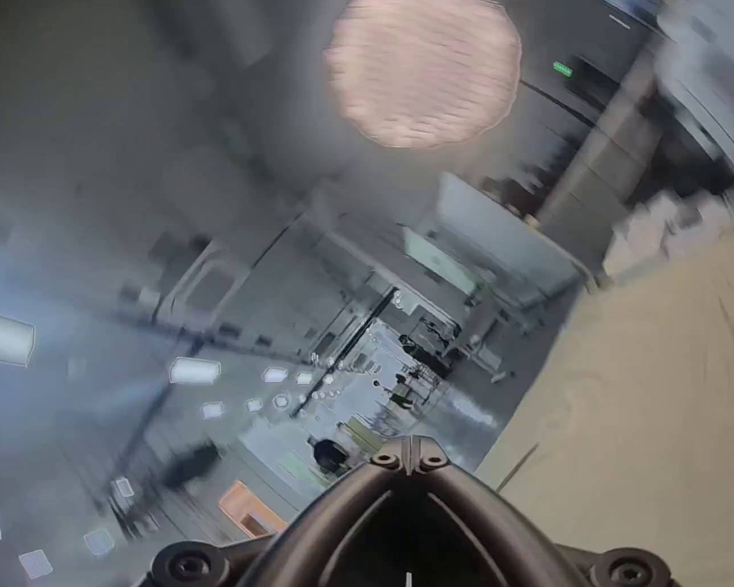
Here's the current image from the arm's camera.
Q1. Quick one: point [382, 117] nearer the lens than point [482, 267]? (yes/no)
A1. Yes.

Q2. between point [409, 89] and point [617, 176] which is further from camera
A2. Point [409, 89].

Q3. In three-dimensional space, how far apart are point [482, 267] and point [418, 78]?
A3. Approximately 3.58 meters.

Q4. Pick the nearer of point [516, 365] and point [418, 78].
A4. Point [418, 78].

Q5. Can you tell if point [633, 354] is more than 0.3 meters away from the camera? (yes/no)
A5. Yes.

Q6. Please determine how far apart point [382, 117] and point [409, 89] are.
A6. Approximately 0.18 meters.

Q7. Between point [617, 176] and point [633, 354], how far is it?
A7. Approximately 0.60 meters.

